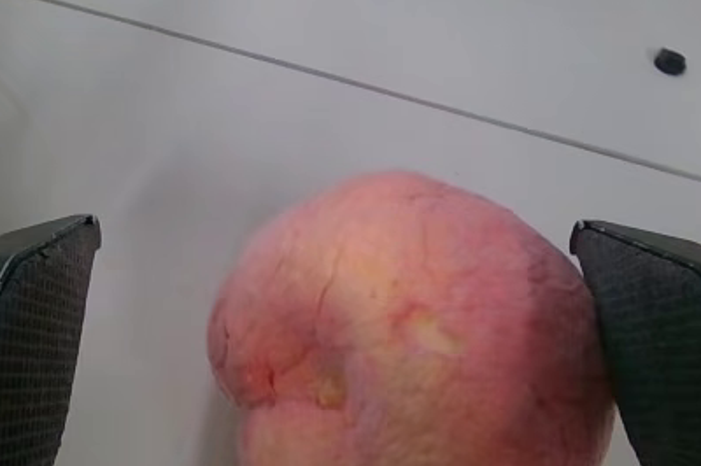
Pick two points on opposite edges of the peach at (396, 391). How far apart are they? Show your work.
Real size ~ 5.1 cm
Edge pixels: (239, 439), (595, 331)
Size in pixels = sqrt((595 - 239)**2 + (439 - 331)**2) = 372 px
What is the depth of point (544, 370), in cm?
8.0
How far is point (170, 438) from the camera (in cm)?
12.2
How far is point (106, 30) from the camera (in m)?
0.198
